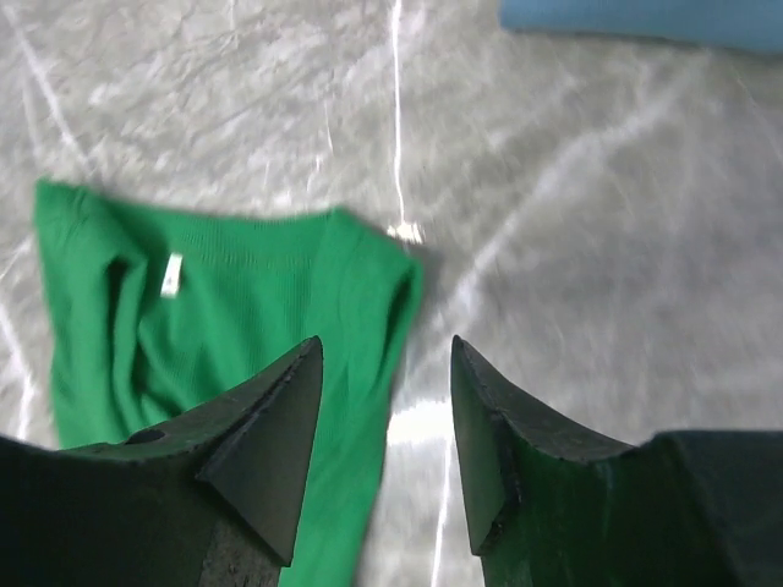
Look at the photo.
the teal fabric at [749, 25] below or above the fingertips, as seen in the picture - above
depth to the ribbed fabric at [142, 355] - 25.0 cm
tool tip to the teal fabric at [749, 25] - 15.1 cm
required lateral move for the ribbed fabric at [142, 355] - left
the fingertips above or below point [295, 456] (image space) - above
